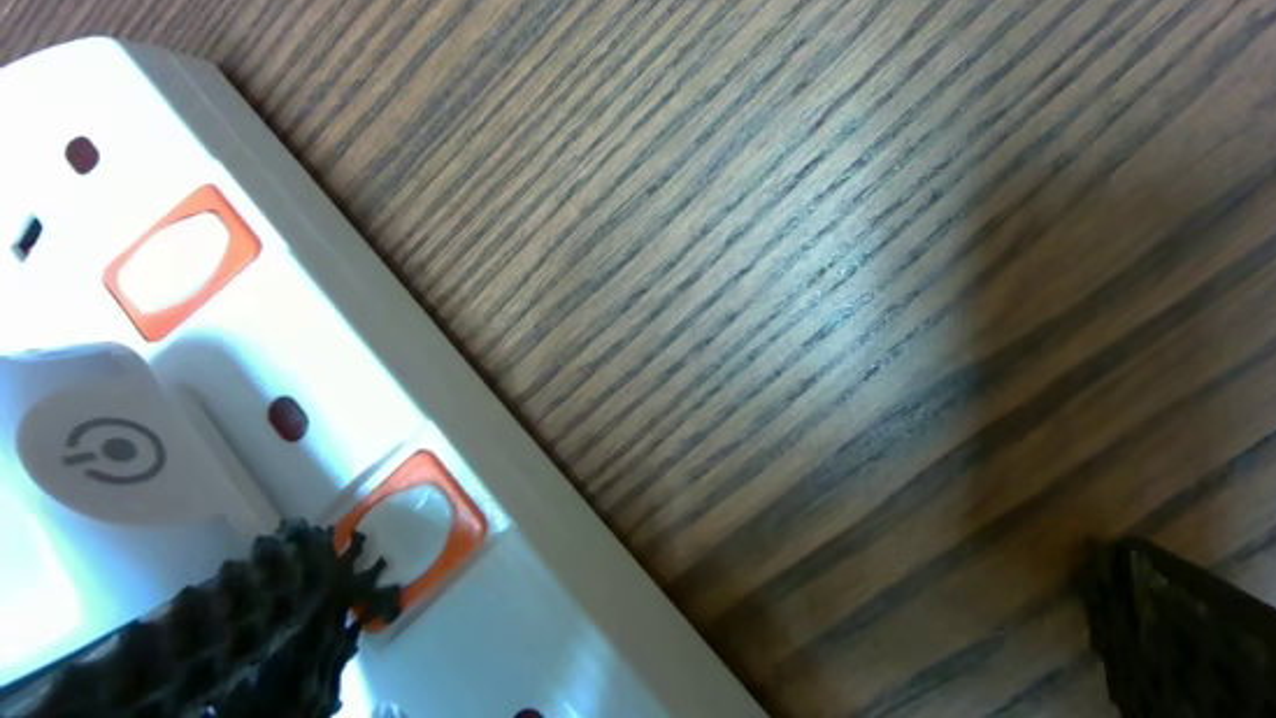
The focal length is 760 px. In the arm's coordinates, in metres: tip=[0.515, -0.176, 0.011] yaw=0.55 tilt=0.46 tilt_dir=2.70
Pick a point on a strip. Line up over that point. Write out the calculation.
Strip: pixel (535, 556)
Spot straight below the gripper: (770, 521)
Offset right in the image ≈ -0.029 m
Offset up in the image ≈ -0.001 m
Image right, in the arm's axes = (cos(yaw), sin(yaw)) = (cos(0.55), sin(0.55)) = (0.853, 0.523)
Image up, in the arm's axes = (-sin(yaw), cos(yaw)) = (-0.523, 0.853)
Move = offset right × image right + offset up × image up = -0.029 × (0.853, 0.523) + (-0.001) × (-0.523, 0.853) = (-0.024, -0.016) m
New position = tip + move = (0.515, -0.176) + (-0.024, -0.016) = (0.491, -0.192) m
Distance to move = √((-0.024)² + (-0.016)²) = 0.029 m
Lined up already (within 0.02 m)? 0.029 ≥ 0.02, so no
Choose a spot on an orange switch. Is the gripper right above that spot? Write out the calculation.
Orange switch: pixel (417, 514)
Spot straight below the gripper: (770, 521)
Offset right in the image ≈ -0.046 m
Offset up in the image ≈ 0.004 m
Image right, in the arm's axes = (cos(yaw), sin(yaw)) = (cos(0.55), sin(0.55)) = (0.853, 0.523)
Image up, in the arm's axes = (-sin(yaw), cos(yaw)) = (-0.523, 0.853)
Move = offset right × image right + offset up × image up = -0.046 × (0.853, 0.523) + 0.004 × (-0.523, 0.853) = (-0.041, -0.021) m
New position = tip + move = (0.515, -0.176) + (-0.041, -0.021) = (0.474, -0.197) m
Distance to move = √((-0.041)² + (-0.021)²) = 0.046 m
Lined up (within 0.02 m)? 0.046 ≥ 0.02, so no
